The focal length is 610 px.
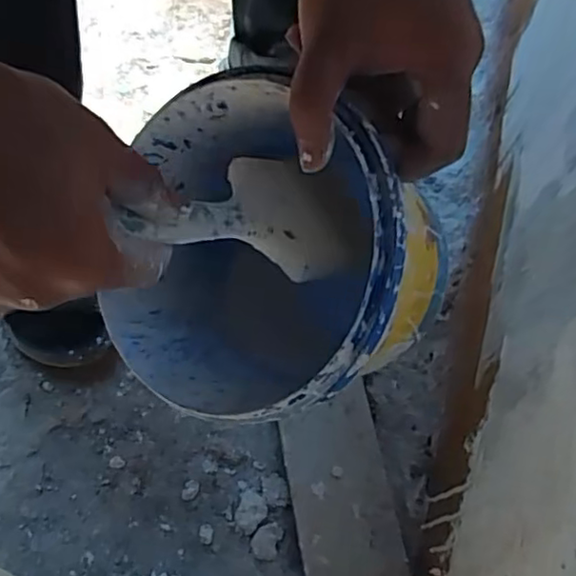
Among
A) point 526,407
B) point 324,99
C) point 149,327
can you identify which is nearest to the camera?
point 324,99

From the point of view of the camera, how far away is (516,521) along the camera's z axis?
1.372 feet

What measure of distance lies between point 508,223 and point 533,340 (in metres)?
0.17

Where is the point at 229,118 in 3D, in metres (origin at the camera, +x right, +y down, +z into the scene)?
(-0.033, -0.088, 0.338)

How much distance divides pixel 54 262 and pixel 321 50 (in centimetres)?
13.9

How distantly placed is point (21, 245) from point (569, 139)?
0.49m

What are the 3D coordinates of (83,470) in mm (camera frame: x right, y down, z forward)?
(-204, 182, 566)

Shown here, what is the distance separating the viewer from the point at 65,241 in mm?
192

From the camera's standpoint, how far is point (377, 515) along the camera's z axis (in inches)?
22.32

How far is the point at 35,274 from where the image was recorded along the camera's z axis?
190 millimetres

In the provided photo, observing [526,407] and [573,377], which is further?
[526,407]

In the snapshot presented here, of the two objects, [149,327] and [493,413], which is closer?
[149,327]

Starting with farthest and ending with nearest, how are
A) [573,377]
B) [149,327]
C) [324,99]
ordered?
[573,377] → [149,327] → [324,99]

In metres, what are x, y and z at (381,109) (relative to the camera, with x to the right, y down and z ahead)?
(0.040, -0.078, 0.297)

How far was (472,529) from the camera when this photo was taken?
1.565ft

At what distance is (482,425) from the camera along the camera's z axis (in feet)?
1.73

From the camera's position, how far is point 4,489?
542 mm

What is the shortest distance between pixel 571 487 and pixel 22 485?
0.46 meters

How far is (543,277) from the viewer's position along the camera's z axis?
1.675 feet

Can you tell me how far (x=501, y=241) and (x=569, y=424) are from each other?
26.3cm

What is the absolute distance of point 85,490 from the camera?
55.8cm

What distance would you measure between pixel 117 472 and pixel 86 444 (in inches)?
1.71

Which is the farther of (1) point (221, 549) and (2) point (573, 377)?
(1) point (221, 549)
